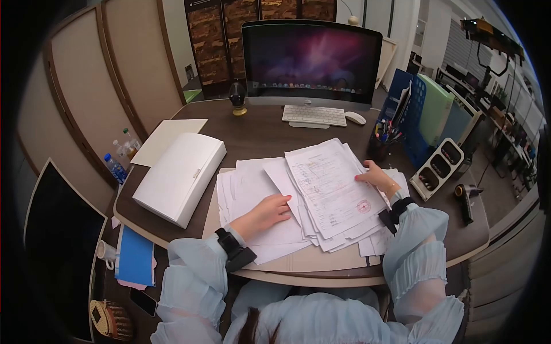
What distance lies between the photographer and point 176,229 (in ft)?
1.40

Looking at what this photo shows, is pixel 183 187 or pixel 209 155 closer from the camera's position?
pixel 183 187

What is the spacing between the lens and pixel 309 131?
697 millimetres

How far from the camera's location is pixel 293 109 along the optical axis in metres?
0.77

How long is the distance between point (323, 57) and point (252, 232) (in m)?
0.61

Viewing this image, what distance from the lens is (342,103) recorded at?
80.8cm

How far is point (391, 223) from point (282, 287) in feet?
1.22

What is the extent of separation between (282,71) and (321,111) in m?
0.69

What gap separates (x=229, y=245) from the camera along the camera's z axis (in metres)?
0.33

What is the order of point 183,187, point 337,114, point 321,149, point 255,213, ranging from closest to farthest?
point 255,213
point 183,187
point 321,149
point 337,114

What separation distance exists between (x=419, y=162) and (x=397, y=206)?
0.34 meters

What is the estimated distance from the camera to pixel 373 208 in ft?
1.43

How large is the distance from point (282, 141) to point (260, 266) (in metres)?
0.44

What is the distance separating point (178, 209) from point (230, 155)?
273 millimetres

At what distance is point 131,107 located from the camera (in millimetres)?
835

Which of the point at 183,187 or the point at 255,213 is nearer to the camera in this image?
the point at 255,213

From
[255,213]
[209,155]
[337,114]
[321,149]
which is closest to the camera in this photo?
[255,213]

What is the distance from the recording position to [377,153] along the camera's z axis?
1.873 feet

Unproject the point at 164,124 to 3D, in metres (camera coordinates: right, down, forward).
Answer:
(-0.646, -0.245, 0.779)

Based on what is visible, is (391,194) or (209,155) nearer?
(391,194)

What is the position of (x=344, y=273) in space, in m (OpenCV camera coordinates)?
(0.154, 0.258, 0.363)

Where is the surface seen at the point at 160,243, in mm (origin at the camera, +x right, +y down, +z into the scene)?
(-379, 230, 416)

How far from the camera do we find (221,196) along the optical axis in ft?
1.66
